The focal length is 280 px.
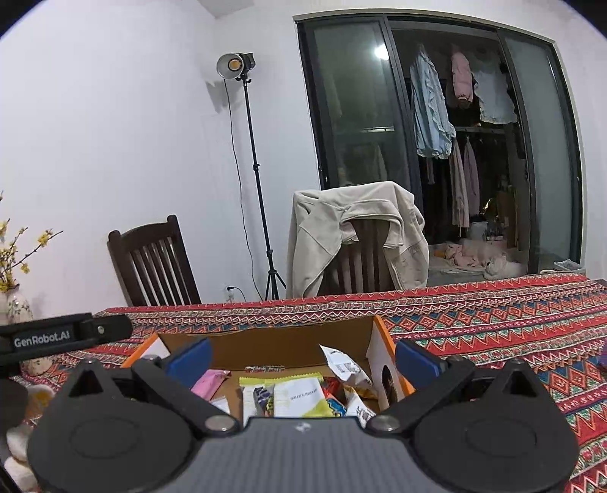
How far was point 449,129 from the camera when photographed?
1.971m

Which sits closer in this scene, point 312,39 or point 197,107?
point 197,107

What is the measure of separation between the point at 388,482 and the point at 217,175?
5.569 ft

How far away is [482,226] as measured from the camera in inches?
119.11

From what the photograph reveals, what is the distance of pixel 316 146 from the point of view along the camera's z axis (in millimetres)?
1757

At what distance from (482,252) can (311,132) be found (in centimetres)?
244.9

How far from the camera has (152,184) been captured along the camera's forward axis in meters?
1.010

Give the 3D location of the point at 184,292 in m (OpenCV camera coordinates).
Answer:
(-0.520, 0.082, 1.145)

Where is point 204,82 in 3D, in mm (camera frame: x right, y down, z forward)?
(-626, -1203, 1393)

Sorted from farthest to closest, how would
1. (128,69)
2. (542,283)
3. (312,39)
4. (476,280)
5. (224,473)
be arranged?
(476,280)
(312,39)
(128,69)
(542,283)
(224,473)

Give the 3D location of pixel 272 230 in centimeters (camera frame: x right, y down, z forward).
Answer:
(-20.3, -27.9, 181.0)

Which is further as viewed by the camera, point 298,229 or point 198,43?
point 198,43

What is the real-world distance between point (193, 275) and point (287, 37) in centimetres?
175.2

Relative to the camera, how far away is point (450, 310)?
47.2cm

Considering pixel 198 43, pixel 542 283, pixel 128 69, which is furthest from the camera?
pixel 198 43

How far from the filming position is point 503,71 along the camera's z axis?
176.1cm

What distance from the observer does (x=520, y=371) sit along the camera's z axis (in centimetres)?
6.6

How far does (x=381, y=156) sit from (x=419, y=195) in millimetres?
382

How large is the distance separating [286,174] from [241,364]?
1.558m

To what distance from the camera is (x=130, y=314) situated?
66.3 cm

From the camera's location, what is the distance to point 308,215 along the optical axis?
1.109m

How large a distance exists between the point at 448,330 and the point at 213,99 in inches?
72.62

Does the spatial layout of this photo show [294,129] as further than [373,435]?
Yes
